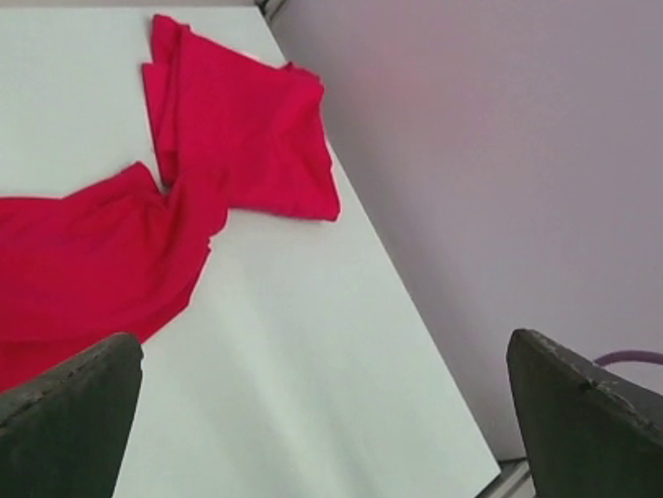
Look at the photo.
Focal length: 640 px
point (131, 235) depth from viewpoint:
24.3in.
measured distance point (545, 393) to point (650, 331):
25.0in.
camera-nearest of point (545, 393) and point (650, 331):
Point (545, 393).
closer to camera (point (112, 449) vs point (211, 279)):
Point (112, 449).
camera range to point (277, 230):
29.5in.
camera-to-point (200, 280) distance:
26.0in.
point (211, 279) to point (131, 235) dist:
3.8in.
